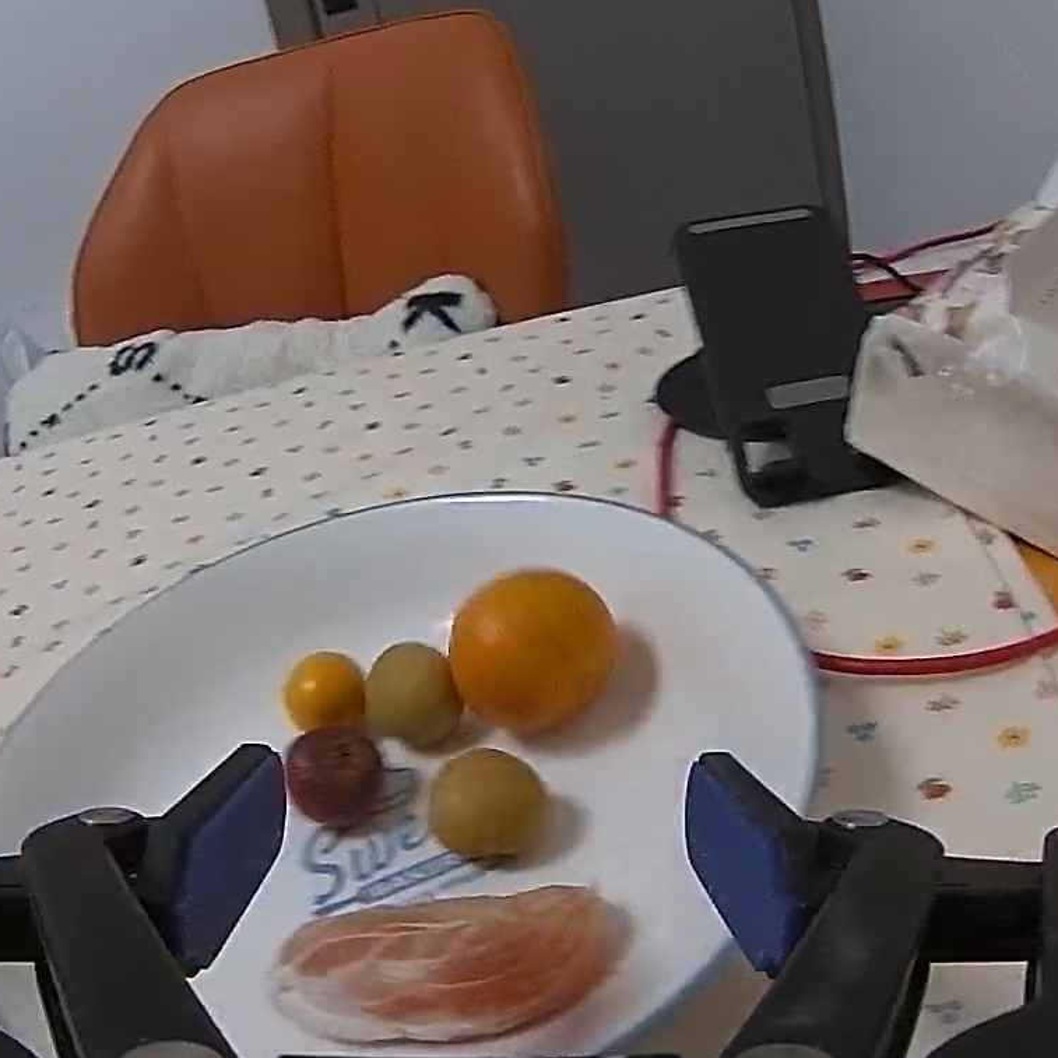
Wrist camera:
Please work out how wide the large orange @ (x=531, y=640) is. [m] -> 0.041
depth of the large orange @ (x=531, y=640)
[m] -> 0.247
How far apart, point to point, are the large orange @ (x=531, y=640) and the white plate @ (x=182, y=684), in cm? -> 11.0
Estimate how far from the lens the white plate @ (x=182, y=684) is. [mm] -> 292
